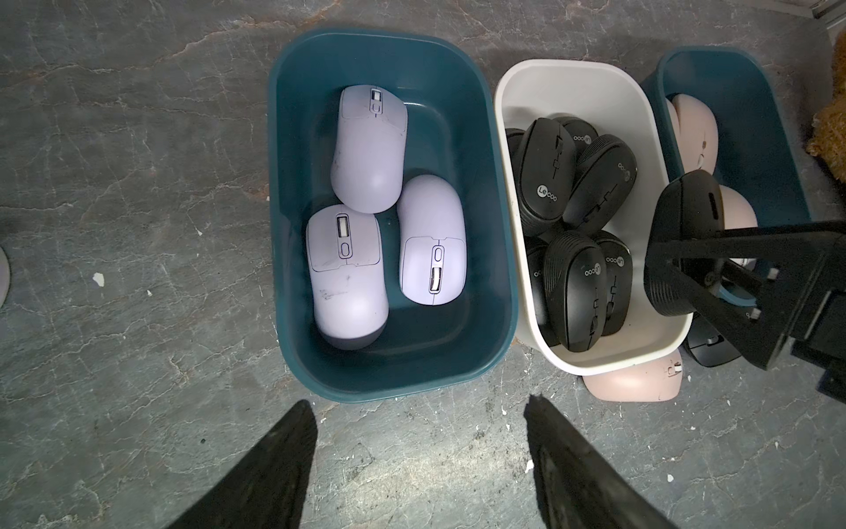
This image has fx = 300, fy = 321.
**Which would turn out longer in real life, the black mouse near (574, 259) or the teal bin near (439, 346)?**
The teal bin

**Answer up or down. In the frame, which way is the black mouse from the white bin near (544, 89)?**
Down

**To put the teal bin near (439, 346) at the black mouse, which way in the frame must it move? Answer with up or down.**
Up

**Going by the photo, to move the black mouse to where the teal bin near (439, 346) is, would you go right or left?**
Left

